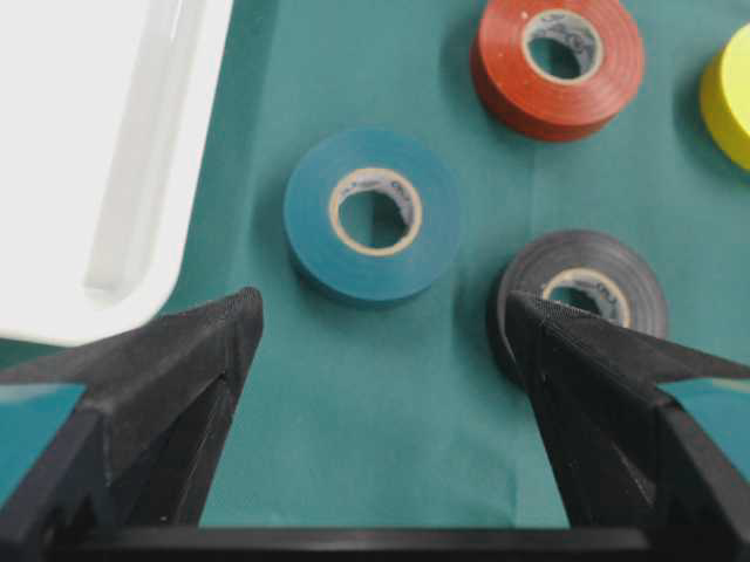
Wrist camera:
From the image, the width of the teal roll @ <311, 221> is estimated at 7 cm.
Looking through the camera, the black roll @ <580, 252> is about 30 cm away.
